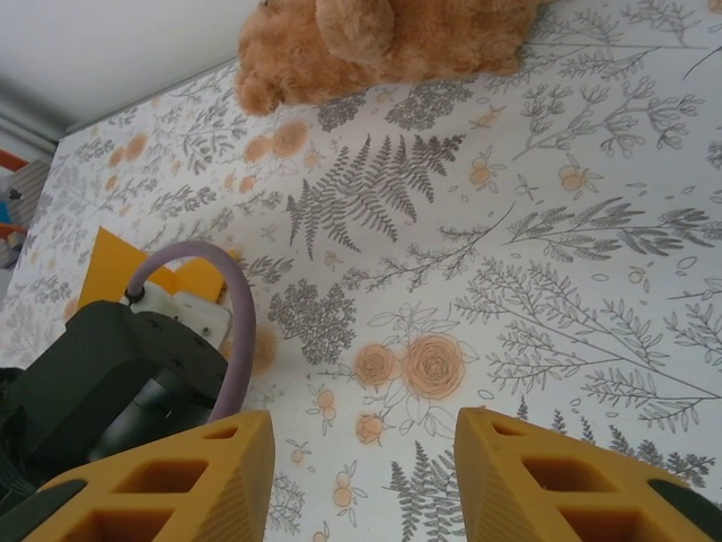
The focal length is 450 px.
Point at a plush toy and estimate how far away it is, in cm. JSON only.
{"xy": [384, 40], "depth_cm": 25.9}
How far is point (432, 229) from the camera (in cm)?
30.3
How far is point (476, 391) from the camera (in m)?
0.26
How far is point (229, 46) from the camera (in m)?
0.54
